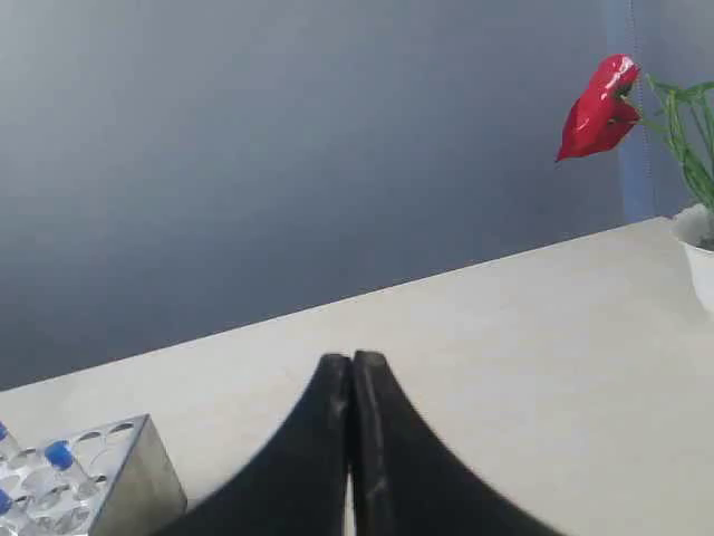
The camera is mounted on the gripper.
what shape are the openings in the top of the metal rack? round holes
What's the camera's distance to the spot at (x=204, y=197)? about 32.7 inches
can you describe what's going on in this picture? a dark gripper points out over a pale, mostly empty tabletop with a grey-blue backdrop behind it. on the left there's a metal rack holding clear tubes with blue tops, and on the right a white pot with green stems and something shiny and red hanging by it. nothing is being held right now.
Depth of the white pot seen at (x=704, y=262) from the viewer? about 19.5 inches
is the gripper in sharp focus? no, the dark gripper in the foreground looks a bit blurry.
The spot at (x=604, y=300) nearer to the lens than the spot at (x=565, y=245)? yep
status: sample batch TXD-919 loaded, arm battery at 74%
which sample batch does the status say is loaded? the loaded sample batch is TXD-919.
